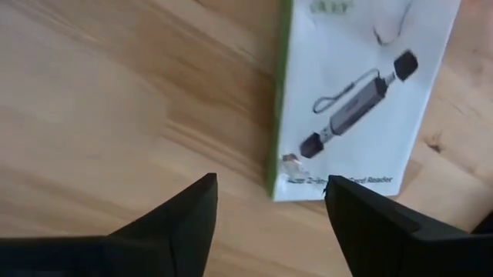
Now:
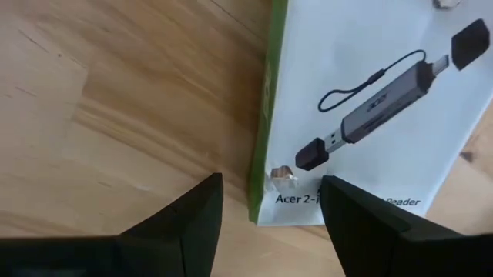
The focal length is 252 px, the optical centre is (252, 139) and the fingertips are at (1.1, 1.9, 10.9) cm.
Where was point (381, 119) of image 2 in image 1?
[356, 117]
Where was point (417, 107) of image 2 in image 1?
[380, 108]
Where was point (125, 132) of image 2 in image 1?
[190, 140]
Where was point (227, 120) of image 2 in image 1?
[254, 126]
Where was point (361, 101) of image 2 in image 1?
[342, 104]
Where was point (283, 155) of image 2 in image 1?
[291, 146]
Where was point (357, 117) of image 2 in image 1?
[340, 116]
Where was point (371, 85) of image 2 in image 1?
[347, 93]
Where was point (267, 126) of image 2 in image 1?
[280, 127]
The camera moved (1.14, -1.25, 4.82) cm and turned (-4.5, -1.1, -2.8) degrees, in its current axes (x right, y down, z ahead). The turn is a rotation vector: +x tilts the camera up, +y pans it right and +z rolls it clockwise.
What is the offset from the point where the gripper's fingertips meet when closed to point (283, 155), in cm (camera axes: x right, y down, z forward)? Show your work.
Same point in image 1: (291, 146)
Lens distortion: small
Without the rotation = (291, 146) rotated by (4.5, 1.1, 2.8) degrees = (296, 128)
Disparity in y = 128 - 155 = -27 px
Pixels from centre = 128 - 139 = -11 px
Depth = (focal length × move down - pixels from centre × move ahead) / disparity = (252 × (-1.25) - (-11) × 4.82) / (-27) = (-315 - (-53.02)) / (-27) = -261.98 / (-27) = 9.7 cm
Right of the camera = (x - centre x) × depth / focal length = (283 - 252) × 9.7 / 252 = 1.2 cm
Down from the camera = (y - centre y) × depth / focal length = (155 - 139) × 9.7 / 252 = 0.6 cm
Offset = (right, down, depth) - fingertips = (1.2, 0.6, 9.7) - (1.1, 1.9, 10.9) = (0.1, -1.3, -1.2) cm
Between the fingers? maybe
